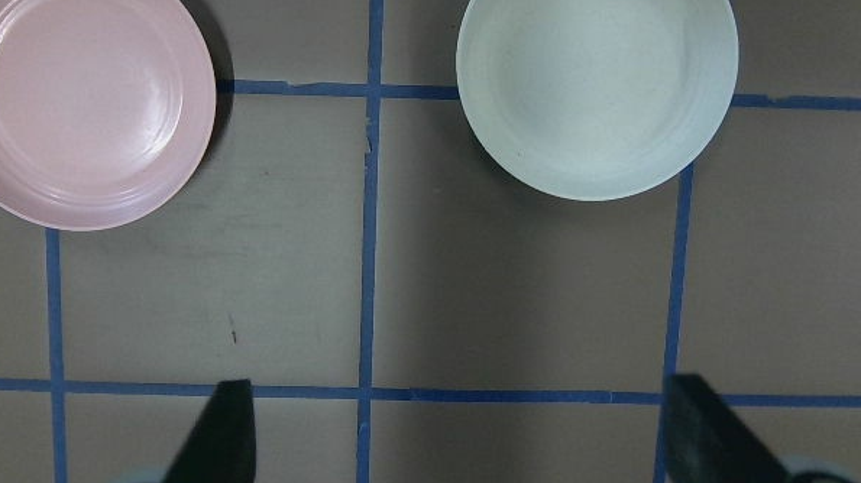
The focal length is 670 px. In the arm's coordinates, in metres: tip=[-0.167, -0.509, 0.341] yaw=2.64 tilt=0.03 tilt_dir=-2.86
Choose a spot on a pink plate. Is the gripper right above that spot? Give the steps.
Pink plate: at (74, 75)
Going straight down, the gripper lands at: (411, 184)
Offset right in the picture ≈ -0.247 m
Offset up in the picture ≈ 0.087 m
Picture right, in the arm's axes = (cos(yaw), sin(yaw)) = (cos(2.64), sin(2.64)) = (-0.877, 0.481)
Picture up, in the arm's axes = (-sin(yaw), cos(yaw)) = (-0.481, -0.877)
Move = offset right * picture right + offset up * picture up = -0.247 * (-0.877, 0.481) + 0.087 * (-0.481, -0.877) = (0.175, -0.195) m
Target = tip + move = (-0.167, -0.509) + (0.175, -0.195) = (0.008, -0.704) m
Distance to move = sqrt(0.175^2 + (-0.195)^2) = 0.262 m
Lined up (within 0.02 m)? 0.262 >= 0.02, so no
